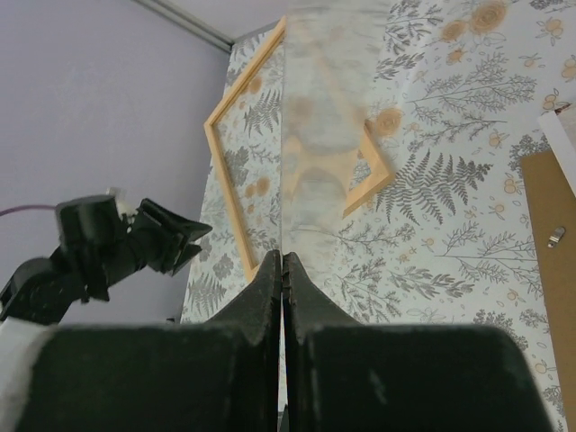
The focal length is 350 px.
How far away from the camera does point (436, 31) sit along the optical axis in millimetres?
484

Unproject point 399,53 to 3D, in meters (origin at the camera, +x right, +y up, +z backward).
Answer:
(0.168, 0.244, -0.523)

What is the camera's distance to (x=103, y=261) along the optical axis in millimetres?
449

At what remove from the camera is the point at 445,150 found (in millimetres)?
451

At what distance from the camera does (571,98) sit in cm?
36.4

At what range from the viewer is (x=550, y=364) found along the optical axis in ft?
1.13

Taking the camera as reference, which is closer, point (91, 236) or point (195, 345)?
point (195, 345)

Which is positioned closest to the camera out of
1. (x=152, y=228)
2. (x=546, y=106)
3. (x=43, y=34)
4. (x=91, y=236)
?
(x=546, y=106)

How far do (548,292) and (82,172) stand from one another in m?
0.81

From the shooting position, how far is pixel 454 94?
0.45 meters

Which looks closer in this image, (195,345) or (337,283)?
(195,345)

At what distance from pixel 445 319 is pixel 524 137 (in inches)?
8.93

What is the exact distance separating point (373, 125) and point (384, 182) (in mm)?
98

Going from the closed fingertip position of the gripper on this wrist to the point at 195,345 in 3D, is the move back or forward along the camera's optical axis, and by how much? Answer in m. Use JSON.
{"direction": "back", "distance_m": 0.116}

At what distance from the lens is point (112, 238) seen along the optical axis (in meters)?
0.45

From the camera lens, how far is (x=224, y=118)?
846mm

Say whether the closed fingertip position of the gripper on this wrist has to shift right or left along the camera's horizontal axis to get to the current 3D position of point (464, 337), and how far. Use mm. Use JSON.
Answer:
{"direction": "right", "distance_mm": 19}

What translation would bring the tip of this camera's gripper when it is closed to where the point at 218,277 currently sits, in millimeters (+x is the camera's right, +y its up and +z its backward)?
(-147, -114, -620)

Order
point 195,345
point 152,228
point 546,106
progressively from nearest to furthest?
point 195,345 < point 546,106 < point 152,228

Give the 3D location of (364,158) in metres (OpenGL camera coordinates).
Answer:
(0.119, 0.089, -0.540)

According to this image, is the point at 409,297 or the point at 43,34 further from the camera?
the point at 43,34

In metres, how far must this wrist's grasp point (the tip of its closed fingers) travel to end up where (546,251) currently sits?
0.34

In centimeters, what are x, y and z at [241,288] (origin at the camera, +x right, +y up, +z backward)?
(-8.9, -14.2, -70.4)

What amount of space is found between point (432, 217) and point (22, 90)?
74.4 centimetres

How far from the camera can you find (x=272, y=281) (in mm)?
106

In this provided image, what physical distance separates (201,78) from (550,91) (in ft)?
2.44

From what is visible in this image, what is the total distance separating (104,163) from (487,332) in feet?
2.76
